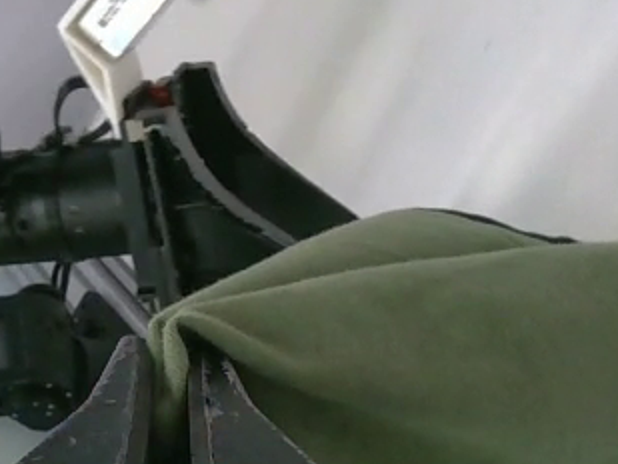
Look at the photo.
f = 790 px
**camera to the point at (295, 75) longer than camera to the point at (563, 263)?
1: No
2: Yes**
2

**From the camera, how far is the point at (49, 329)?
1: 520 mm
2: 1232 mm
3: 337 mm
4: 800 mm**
1

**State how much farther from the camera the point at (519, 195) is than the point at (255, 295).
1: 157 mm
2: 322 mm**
2

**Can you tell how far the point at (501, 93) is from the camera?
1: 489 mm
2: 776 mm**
1

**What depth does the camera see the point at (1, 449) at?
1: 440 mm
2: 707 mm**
2

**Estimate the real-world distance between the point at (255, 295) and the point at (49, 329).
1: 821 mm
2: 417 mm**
2

